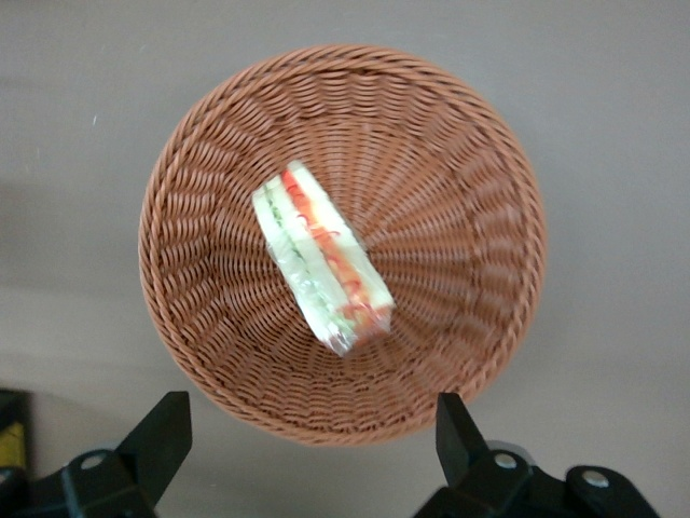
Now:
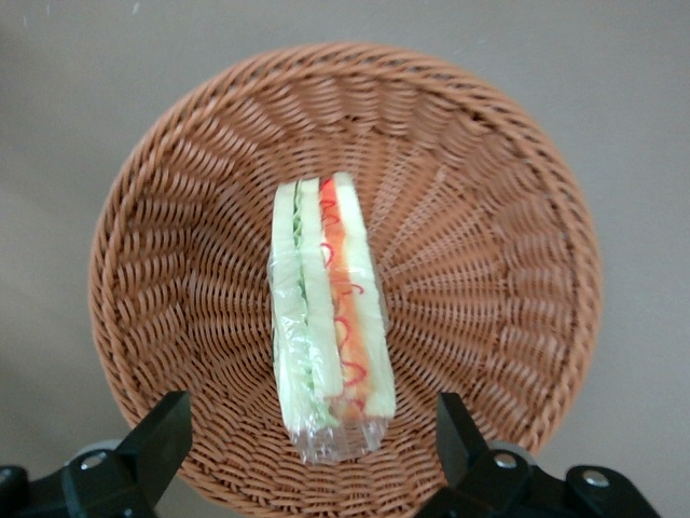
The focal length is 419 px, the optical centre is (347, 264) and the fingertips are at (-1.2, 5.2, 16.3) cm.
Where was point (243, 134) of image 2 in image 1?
[209, 169]
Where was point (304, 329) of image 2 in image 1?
[307, 276]
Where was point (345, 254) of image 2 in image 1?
[316, 214]
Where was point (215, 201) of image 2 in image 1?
[214, 228]
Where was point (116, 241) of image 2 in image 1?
[159, 286]
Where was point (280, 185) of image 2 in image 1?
[253, 192]
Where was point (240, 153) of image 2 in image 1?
[215, 184]
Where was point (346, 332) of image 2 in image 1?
[337, 264]
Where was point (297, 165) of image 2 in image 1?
[259, 173]
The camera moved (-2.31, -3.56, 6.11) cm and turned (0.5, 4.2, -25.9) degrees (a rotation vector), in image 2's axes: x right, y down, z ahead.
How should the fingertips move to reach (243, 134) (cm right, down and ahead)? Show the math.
Match in image 1: (209, 169)
Lens distortion: small
Without the rotation = (209, 169) rotated by (-0.5, -4.2, 25.9) degrees = (232, 112)
Shift in y = 112 − 134 = -22 px
Pixels from centre = 112 − 264 = -152 px
Depth = (focal length × move down − pixels from centre × move ahead) ÷ shift = (419 × (-3.56) − (-152) × 6.11) ÷ (-22) = (-1491.64 − (-928.72)) ÷ (-22) = -562.92 ÷ (-22) = 25.6 cm
Right of the camera = (x − centre x) × depth ÷ focal length = (243 − 347) × 25.6 ÷ 419 = -6.4 cm
Down from the camera = (y − centre y) × depth ÷ focal length = (134 − 264) × 25.6 ÷ 419 = -7.9 cm
From the fingertips = (right, down, depth) − fingertips = (-6.4, -7.9, 25.6) − (-1.2, 5.2, 16.3) = (-5.2, -13.1, 9.3) cm
If I closed now, would that point be between the fingertips? no
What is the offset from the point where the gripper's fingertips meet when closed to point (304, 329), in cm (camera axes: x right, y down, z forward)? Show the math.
Match in image 1: (307, 276)
Lens distortion: small
Without the rotation = (307, 276) rotated by (-0.5, -4.2, 25.9) degrees = (275, 254)
Shift in y = 254 − 329 = -75 px
Pixels from centre = 254 − 264 = -10 px
Depth = (focal length × move down − pixels from centre × move ahead) ÷ shift = (419 × (-3.56) − (-10) × 6.11) ÷ (-75) = (-1491.64 − (-61.1)) ÷ (-75) = -1430.54 ÷ (-75) = 19.1 cm
Right of the camera = (x − centre x) × depth ÷ focal length = (304 − 347) × 19.1 ÷ 419 = -2.0 cm
Down from the camera = (y − centre y) × depth ÷ focal length = (329 − 264) × 19.1 ÷ 419 = 3.0 cm
From the fingertips = (right, down, depth) − fingertips = (-2.0, 3.0, 19.1) − (-1.2, 5.2, 16.3) = (-0.8, -2.2, 2.8) cm
If I closed now, would that point be between the fingertips? no
